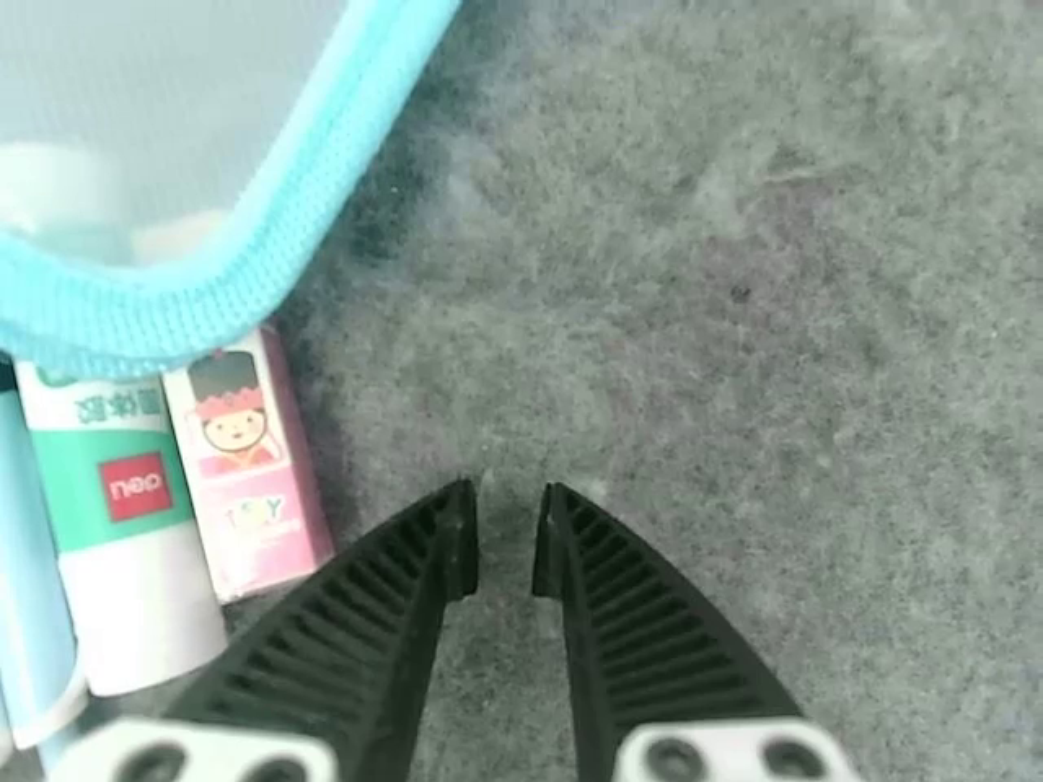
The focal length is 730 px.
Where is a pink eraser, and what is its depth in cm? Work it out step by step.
Pixel: (253, 465)
Endpoints: (217, 352), (277, 584)
Span in the image = sqrt((277 - 217)^2 + (584 - 352)^2) = 240 px
Actual span ≈ 4.1 cm
Distance from the camera = focal length * actual span / span in the image = 730 * 4.1 / 240 = 12.5 cm
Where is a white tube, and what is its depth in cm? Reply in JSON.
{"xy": [123, 538], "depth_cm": 12.1}
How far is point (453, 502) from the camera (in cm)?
12.2
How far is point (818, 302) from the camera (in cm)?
14.9
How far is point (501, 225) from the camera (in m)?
0.142
